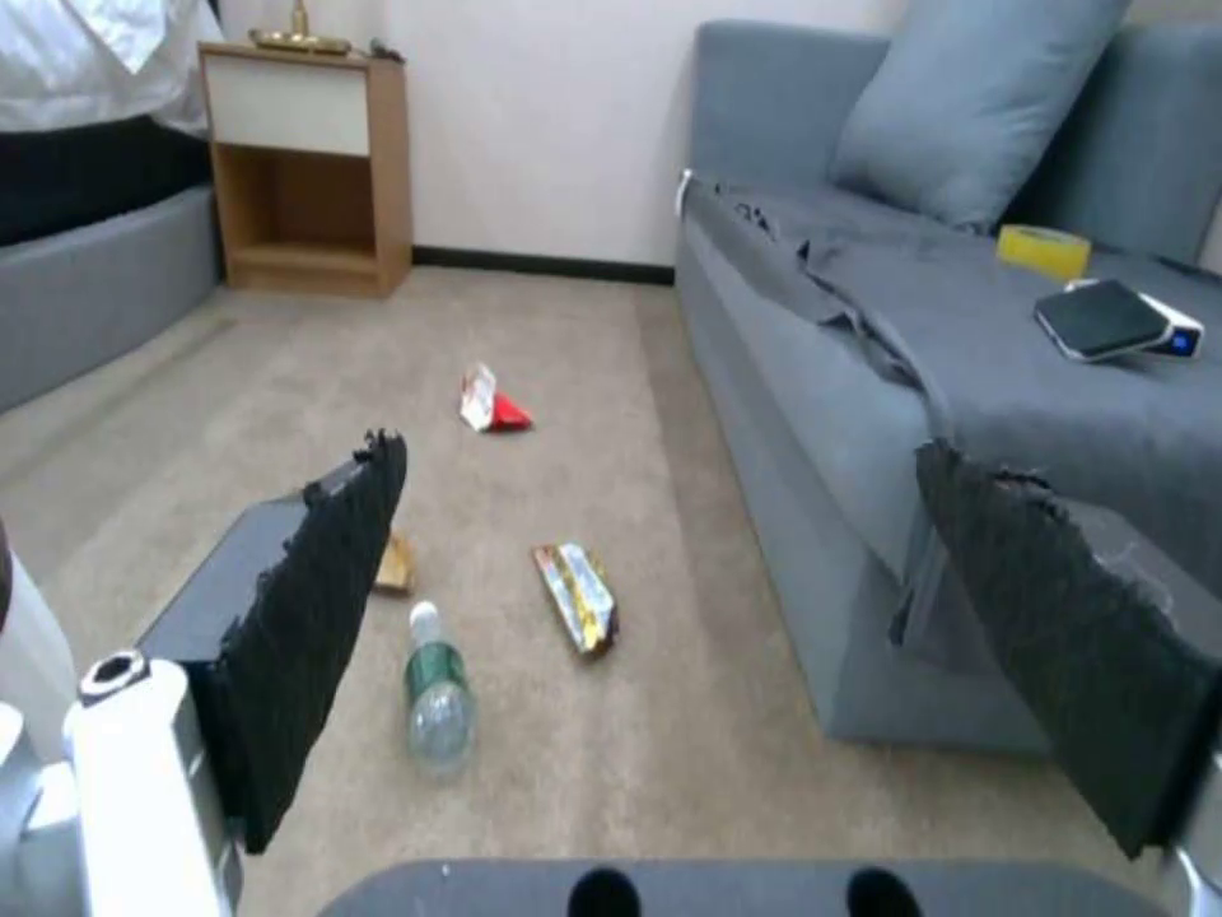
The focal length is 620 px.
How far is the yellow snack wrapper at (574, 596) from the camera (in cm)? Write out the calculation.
True span: about 6.6 cm
Edge pixels: (555, 606), (606, 582)
Span in the image = sqrt((606 - 555)^2 + (606 - 582)^2) = 56 px
Distance = focal length * true span / span in the image = 620 * 6.6 / 56 = 73.1 cm
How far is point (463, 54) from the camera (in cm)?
175.0
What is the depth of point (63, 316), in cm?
109.6
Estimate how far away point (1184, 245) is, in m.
1.012
